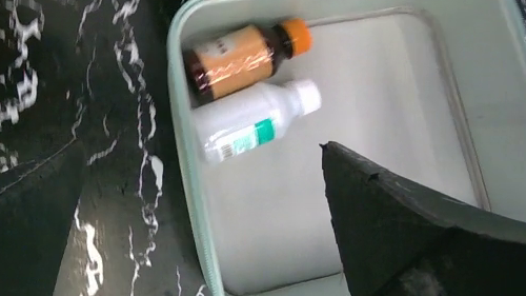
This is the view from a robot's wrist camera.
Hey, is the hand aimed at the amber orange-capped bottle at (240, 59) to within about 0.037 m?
No
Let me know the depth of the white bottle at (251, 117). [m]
About 0.295 m
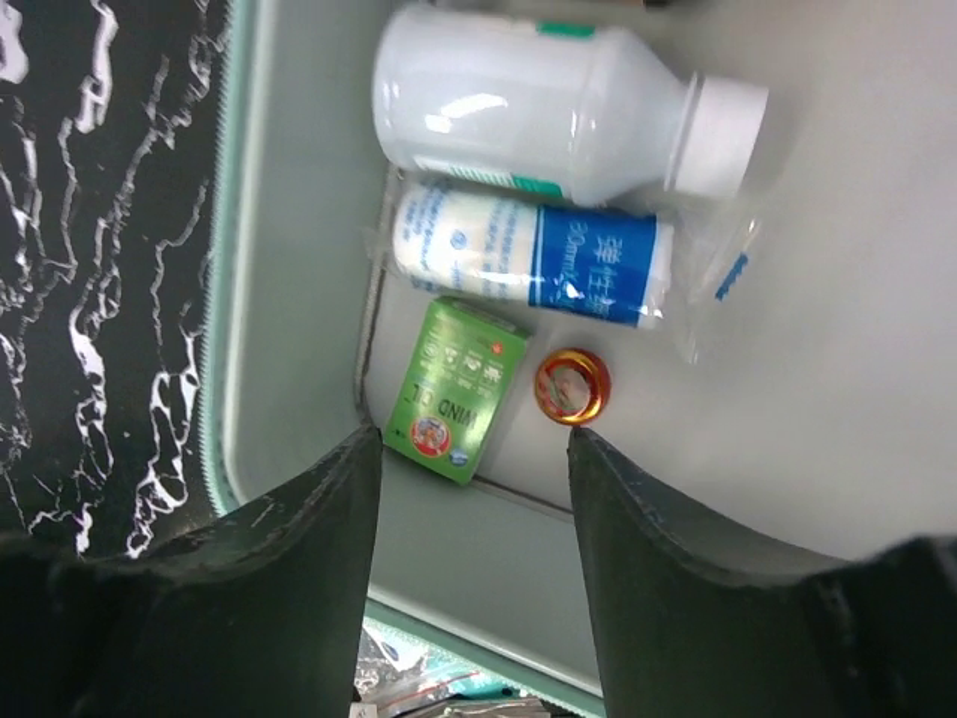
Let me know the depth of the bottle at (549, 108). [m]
About 0.145 m
